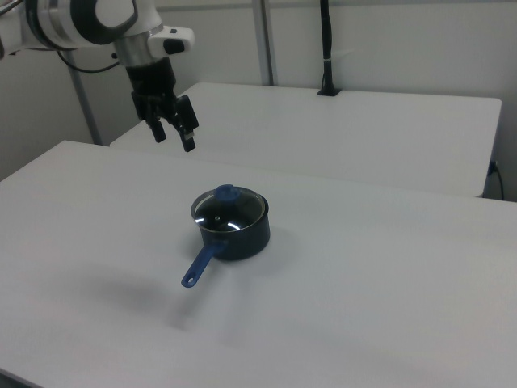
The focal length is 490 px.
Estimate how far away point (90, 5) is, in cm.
66.9
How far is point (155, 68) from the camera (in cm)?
80.9
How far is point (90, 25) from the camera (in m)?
0.679
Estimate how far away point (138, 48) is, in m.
0.780
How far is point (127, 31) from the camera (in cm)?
76.4
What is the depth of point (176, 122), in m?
0.855
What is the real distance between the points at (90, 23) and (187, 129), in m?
0.232
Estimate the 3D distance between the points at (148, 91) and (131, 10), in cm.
14.2
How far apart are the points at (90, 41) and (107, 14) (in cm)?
4.5
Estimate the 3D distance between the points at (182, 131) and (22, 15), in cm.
29.5
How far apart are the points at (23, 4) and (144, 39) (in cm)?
17.6
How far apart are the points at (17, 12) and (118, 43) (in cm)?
14.6
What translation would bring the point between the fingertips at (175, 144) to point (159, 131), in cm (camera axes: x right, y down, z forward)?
-3.4, -2.7, 1.9
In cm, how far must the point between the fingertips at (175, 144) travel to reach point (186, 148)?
5.1
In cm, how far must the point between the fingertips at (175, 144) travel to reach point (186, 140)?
5.6
